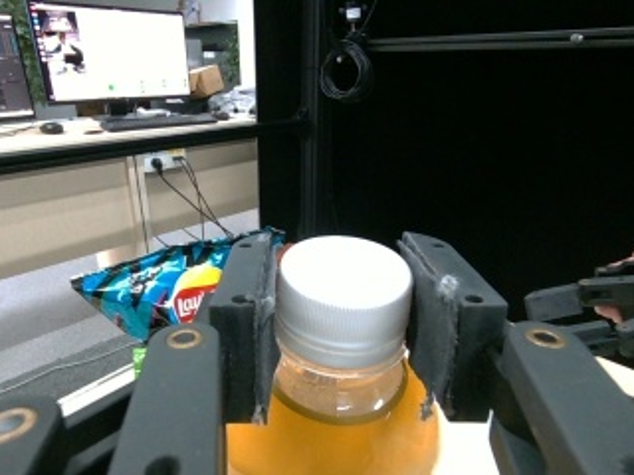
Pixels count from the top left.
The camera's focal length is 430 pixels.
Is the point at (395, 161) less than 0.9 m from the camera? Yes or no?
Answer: no
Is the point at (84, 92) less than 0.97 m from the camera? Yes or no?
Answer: no
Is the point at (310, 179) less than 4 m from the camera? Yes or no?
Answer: yes
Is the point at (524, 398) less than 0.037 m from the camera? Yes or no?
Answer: no
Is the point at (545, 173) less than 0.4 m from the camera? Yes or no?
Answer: no
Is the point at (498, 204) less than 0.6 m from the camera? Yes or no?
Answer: no
